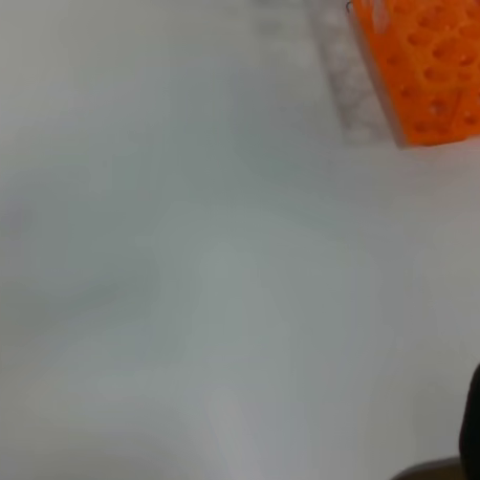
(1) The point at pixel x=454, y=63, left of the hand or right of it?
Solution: right
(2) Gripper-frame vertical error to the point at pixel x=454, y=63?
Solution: You need 3.2 cm up.
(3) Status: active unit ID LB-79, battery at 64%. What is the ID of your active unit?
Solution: LB-79
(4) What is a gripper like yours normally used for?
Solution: It is used for grasping, holding and moving objects.
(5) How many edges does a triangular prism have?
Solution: A triangular prism has nine edges.
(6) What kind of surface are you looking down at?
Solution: A smooth, pale grey surface
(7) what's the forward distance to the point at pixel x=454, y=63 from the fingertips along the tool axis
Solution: Looks like 28.6 cm.
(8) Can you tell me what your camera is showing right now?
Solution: I see a mostly bare, pale grey surface with a bright orange object dotted with holes or dimples at the top right, a faint clear or whitish strip beside it, and something dark at the bottom right corner.
